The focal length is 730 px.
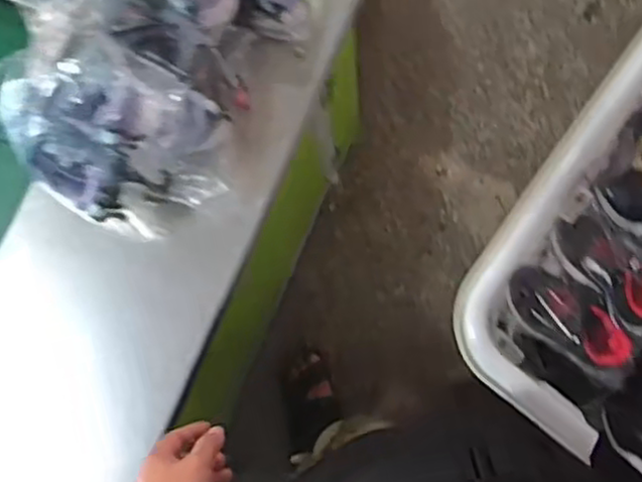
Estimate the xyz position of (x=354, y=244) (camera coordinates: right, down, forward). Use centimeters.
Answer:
(7.3, 0.7, 153.5)

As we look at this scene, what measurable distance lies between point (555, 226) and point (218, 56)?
1.644 feet

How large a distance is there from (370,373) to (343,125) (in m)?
0.514

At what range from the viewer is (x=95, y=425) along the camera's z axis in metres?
0.833

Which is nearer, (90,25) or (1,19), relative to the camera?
(90,25)

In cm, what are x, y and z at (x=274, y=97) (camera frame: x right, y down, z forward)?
(-5.0, -16.3, 83.7)

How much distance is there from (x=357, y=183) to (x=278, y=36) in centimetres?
76.0

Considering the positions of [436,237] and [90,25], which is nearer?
[90,25]

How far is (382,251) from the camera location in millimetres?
1541

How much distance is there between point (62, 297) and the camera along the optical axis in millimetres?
851

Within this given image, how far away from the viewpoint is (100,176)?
0.756 meters

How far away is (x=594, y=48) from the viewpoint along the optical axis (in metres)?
1.596

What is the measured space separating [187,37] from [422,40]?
90.1 centimetres

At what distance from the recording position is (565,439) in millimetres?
841

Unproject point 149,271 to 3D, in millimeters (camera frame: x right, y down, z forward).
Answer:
(-185, 33, 834)

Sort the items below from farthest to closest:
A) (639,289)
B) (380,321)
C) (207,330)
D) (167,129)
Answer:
(380,321)
(639,289)
(207,330)
(167,129)

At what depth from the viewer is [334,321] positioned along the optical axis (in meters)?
1.524

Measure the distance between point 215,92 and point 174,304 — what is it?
0.771ft

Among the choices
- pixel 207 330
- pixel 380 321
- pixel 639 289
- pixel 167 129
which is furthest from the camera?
pixel 380 321

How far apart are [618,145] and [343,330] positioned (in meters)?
0.725

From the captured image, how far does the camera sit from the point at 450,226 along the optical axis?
1569 millimetres

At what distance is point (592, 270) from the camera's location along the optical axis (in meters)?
0.932
